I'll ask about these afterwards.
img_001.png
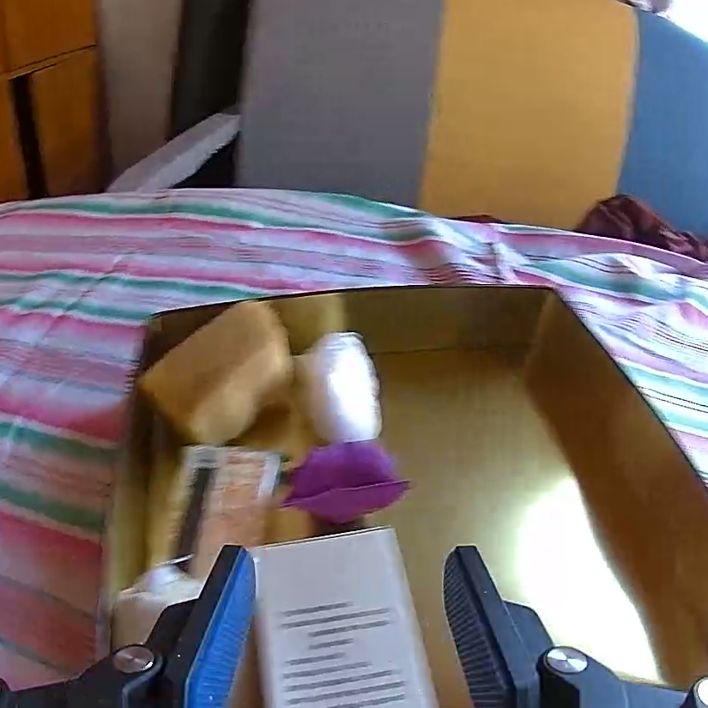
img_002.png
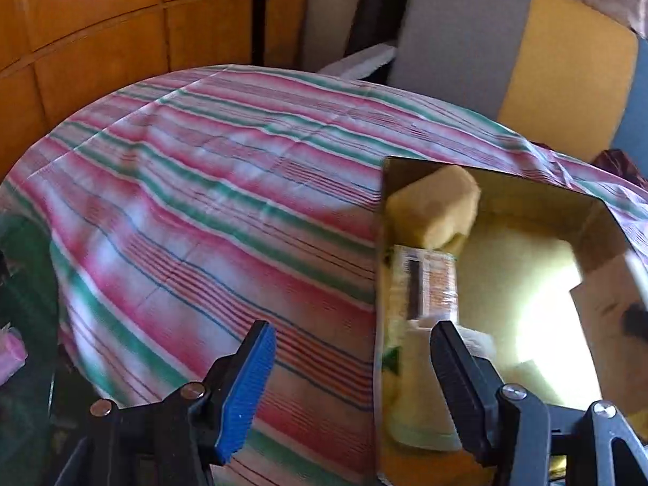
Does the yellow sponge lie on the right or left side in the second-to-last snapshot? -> left
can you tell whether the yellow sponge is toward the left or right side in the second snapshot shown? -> right
